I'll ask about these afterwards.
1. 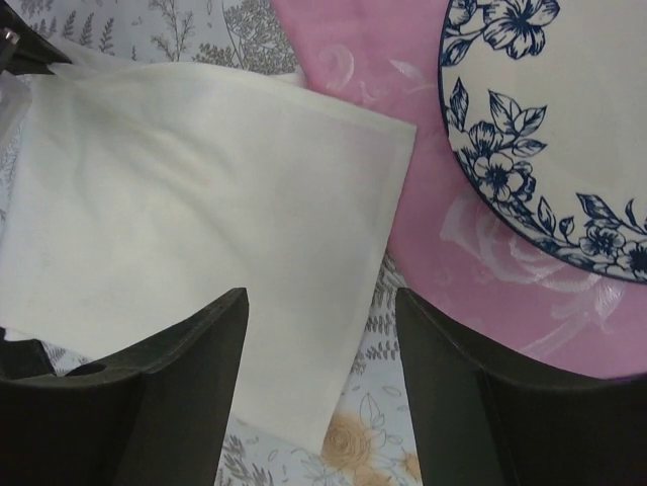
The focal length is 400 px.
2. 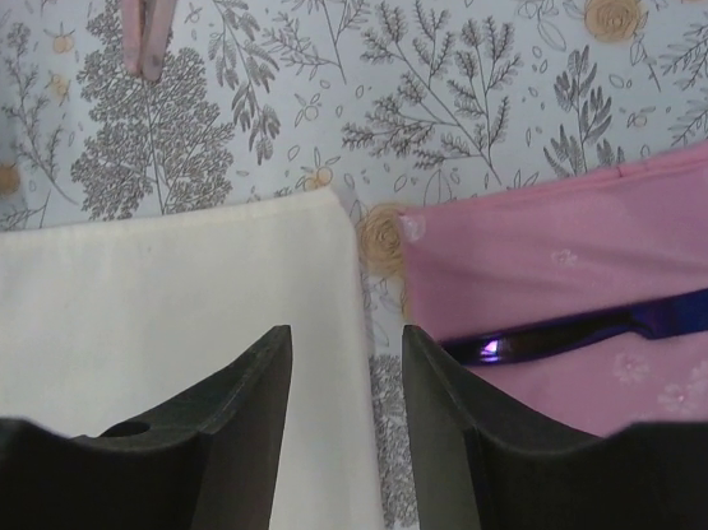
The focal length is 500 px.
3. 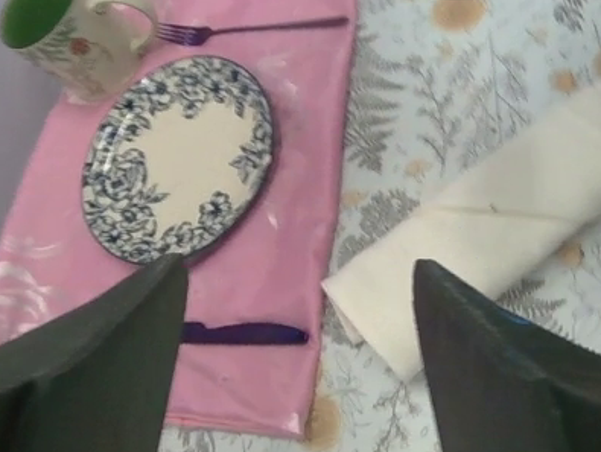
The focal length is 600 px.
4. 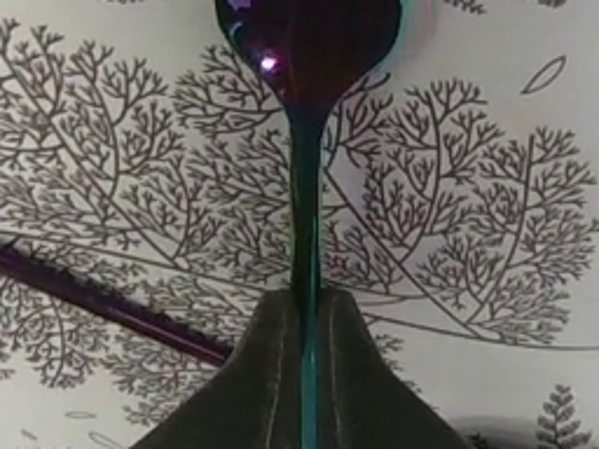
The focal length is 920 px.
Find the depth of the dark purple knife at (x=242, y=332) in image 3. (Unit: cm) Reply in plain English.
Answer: I'd estimate 50 centimetres.
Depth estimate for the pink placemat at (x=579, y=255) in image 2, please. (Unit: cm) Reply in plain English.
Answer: 24 centimetres.
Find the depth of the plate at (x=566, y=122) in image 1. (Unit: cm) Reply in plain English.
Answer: 20 centimetres.
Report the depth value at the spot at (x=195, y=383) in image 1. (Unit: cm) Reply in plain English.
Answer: Somewhere near 9 centimetres.
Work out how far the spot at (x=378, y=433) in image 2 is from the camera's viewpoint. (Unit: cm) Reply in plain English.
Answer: 26 centimetres, roughly.
